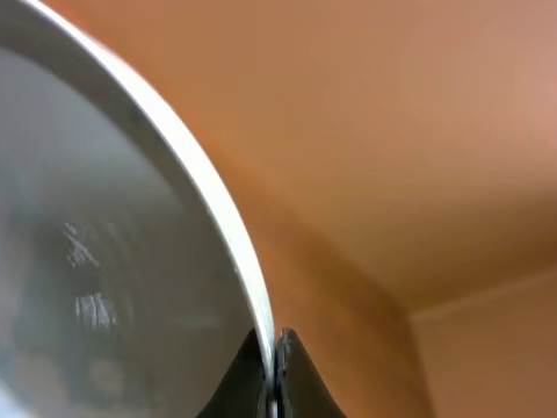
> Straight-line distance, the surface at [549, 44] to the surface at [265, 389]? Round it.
My estimate is 58 cm.
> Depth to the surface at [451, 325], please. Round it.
91 cm, roughly.
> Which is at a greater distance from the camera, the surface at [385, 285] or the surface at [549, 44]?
Probably the surface at [385, 285].
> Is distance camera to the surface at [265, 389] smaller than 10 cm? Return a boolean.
true
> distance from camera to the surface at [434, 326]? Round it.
The surface at [434, 326] sits about 93 cm away.
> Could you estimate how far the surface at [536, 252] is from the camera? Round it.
That's 79 cm.
